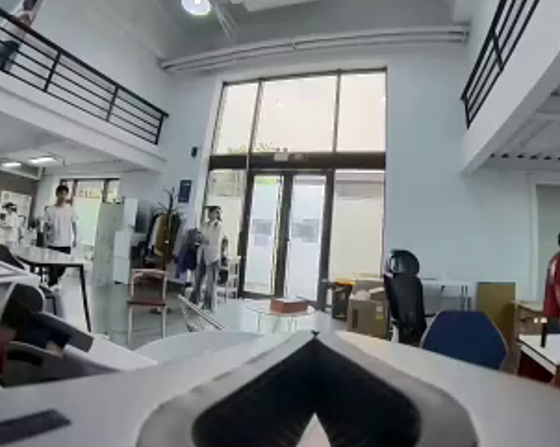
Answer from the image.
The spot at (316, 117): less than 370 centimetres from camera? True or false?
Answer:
false
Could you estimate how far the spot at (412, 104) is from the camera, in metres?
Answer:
3.790 metres
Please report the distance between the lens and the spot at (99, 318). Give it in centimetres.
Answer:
305.7 centimetres
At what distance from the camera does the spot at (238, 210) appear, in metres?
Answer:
4.986 metres
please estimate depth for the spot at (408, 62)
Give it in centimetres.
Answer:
384.8 centimetres
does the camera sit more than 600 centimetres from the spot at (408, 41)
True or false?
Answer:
false
